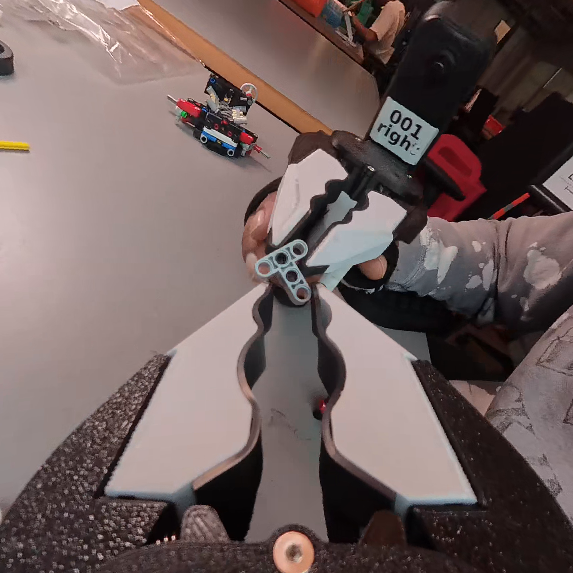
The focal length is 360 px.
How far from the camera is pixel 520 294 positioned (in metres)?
0.38

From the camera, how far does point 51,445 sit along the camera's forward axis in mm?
155

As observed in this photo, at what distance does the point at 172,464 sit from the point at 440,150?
107.5 centimetres

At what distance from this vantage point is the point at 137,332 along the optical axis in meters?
0.22

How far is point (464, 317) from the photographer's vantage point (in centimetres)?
43.8

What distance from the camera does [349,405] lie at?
0.08 metres

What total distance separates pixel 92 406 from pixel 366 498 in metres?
0.16

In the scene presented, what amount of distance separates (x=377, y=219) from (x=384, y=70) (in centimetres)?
371.7

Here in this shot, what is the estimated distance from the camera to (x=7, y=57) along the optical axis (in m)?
0.32

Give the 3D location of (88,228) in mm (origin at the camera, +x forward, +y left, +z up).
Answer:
(256, 136, 37)

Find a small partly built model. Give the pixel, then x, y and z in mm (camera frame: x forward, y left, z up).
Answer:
(221,124), at (425, 72, 177)

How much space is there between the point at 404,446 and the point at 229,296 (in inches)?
8.83

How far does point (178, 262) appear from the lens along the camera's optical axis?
27.8cm

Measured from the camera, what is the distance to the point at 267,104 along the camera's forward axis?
631 millimetres

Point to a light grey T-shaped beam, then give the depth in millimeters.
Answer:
[283,267], 146 millimeters

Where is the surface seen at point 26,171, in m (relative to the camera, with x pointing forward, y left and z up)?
(0.264, 0.181, 0.077)

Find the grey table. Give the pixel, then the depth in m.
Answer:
[52,267], 0.221 m
